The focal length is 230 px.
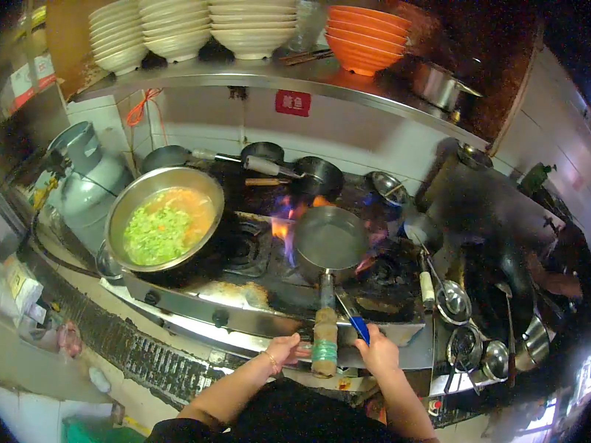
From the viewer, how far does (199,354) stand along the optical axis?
1.105 metres

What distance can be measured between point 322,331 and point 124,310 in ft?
5.841

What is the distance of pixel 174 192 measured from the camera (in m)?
0.641

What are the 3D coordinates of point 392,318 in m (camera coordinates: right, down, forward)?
(0.258, 0.256, 0.528)

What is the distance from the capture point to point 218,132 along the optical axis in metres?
0.957

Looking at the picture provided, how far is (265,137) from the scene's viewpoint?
96.9 centimetres

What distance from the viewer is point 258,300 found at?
541 mm

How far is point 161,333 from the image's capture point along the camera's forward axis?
1.149m

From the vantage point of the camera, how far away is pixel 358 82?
0.422 m

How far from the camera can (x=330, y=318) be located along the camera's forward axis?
40.0 centimetres

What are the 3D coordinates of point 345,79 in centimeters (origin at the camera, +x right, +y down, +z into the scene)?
(11.1, -30.9, 42.1)

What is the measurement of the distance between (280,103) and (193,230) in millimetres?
614

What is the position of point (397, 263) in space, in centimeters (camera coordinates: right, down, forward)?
(31.9, 12.9, 65.5)

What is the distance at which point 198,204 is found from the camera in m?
0.619

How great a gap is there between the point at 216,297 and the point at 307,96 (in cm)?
79.2
